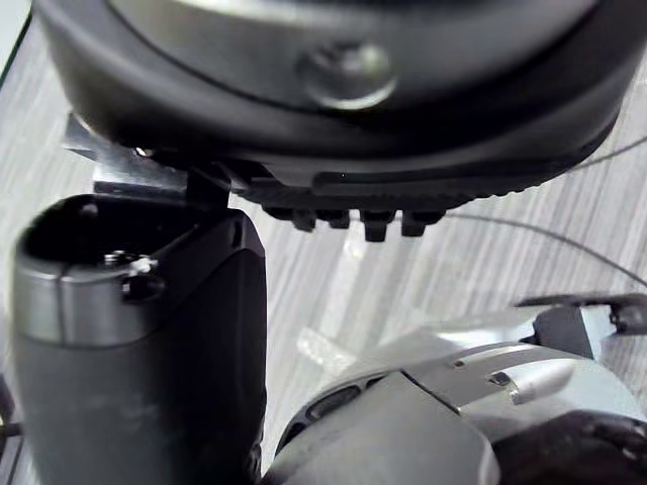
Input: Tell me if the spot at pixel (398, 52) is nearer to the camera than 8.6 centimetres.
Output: Yes
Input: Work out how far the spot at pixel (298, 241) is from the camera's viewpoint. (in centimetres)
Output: 78.4 centimetres
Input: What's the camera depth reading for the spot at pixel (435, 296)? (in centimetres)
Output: 63.9 centimetres
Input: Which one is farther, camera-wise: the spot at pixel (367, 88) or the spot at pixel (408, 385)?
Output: The spot at pixel (408, 385)
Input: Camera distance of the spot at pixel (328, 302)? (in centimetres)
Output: 74.5 centimetres
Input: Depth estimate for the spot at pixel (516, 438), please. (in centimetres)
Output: 8.5 centimetres
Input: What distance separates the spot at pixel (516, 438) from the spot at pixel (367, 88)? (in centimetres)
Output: 9.8 centimetres
